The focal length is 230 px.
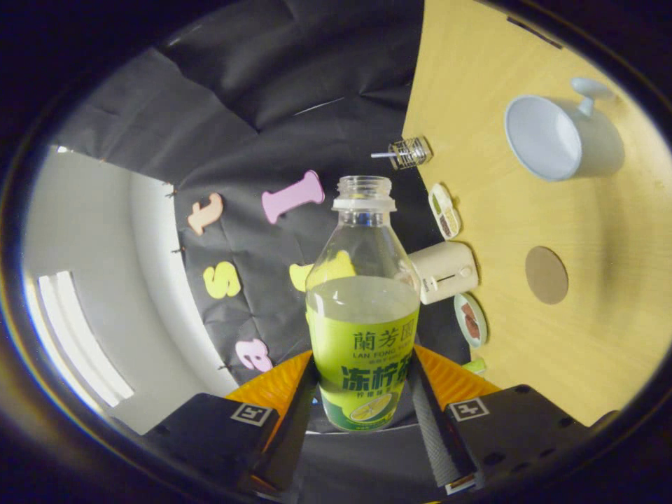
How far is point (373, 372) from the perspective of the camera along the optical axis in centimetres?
10.4

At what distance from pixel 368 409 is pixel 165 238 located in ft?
5.218

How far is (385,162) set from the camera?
2.510 ft

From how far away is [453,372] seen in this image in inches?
3.62

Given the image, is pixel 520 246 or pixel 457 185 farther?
pixel 457 185

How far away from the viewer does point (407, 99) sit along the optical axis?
0.697 m

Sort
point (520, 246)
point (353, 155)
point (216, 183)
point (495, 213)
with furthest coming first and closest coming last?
point (216, 183)
point (353, 155)
point (495, 213)
point (520, 246)

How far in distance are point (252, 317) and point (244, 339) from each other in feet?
0.590

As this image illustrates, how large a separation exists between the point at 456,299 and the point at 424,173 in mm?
548

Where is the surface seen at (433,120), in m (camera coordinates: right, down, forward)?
(0.251, -0.413, 0.463)

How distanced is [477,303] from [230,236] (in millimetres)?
1085

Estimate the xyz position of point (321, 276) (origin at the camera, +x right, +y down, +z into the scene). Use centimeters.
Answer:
(-0.7, 1.4, 11.3)

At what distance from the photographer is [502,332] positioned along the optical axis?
477 mm

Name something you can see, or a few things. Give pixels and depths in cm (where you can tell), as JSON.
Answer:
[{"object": "round coaster", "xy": [546, 274], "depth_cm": 24.8}, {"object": "tabletop", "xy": [601, 336]}]

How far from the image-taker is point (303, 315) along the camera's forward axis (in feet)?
3.092

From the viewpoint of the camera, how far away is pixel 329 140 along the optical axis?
806 mm

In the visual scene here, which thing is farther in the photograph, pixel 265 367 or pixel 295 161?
pixel 265 367

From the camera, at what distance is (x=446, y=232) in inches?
26.13
